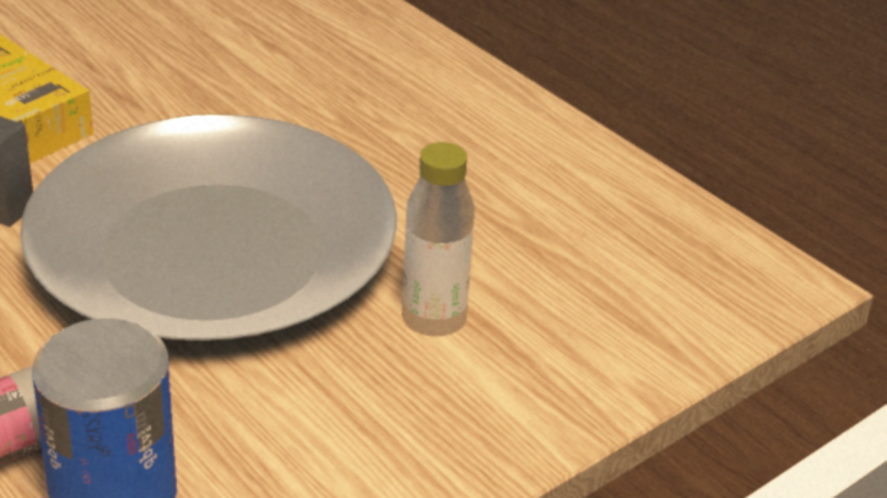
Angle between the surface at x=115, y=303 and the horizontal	25°
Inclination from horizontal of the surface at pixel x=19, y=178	90°
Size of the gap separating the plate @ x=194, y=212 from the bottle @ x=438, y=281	0.7 inches
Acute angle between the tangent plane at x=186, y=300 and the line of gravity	90°
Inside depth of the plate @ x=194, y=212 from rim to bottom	1.2 inches
